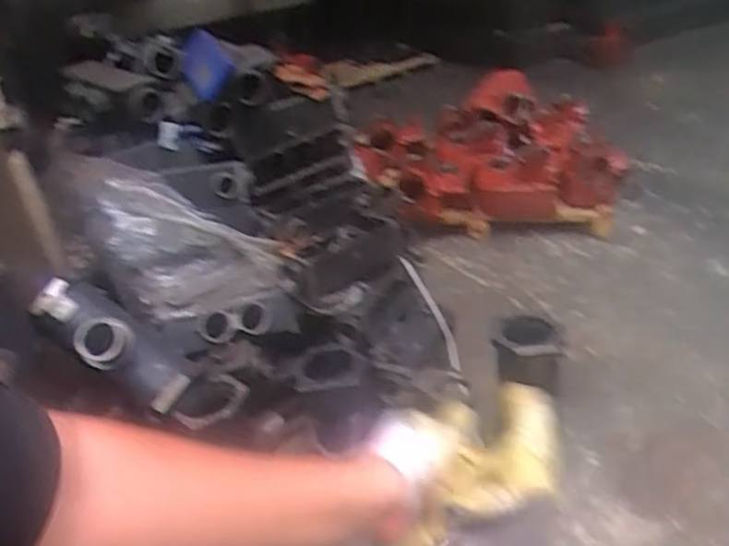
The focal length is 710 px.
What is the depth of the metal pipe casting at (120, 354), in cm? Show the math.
Edge pixels: (41, 288), (179, 398)
Physical span ≈ 40.1 cm
Span in pixels = √((179 − 41)² + (398 − 288)²) = 176 px
Distance = focal length × physical span ÷ span in pixels = 710 × 40.1 ÷ 176 = 161.8 cm
